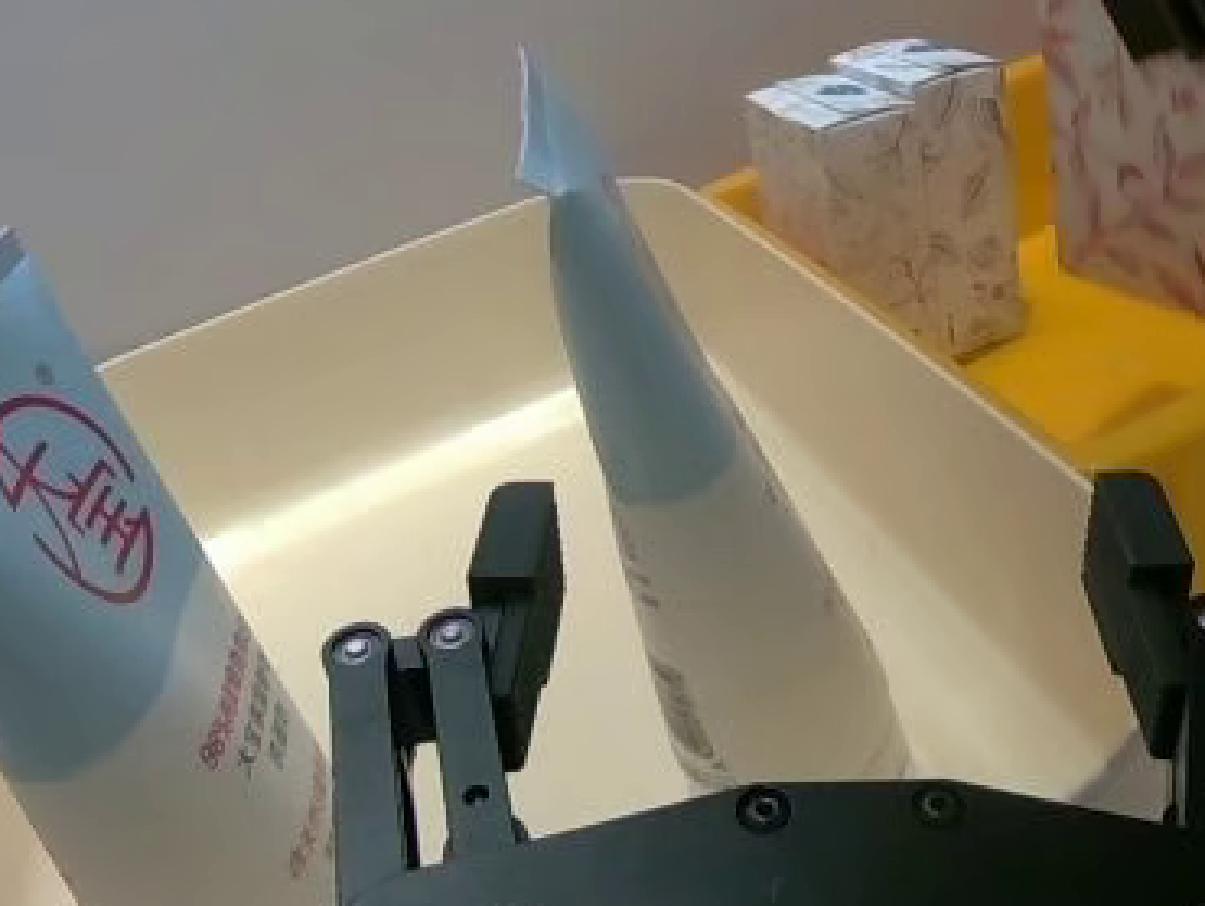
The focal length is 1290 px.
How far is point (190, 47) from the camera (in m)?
0.423
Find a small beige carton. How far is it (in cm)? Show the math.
Position in the image: (949, 83)
Edge pixels: (908, 41), (1007, 338)
Size in the image = √((1007 − 908)² + (338 − 41)²) = 313 px
Physical size ≈ 10.7 cm
Distance from the camera = focal length × physical size ÷ size in the image = 1290 × 10.7 ÷ 313 = 44.1 cm
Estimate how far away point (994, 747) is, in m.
0.294
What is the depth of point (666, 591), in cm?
22.6
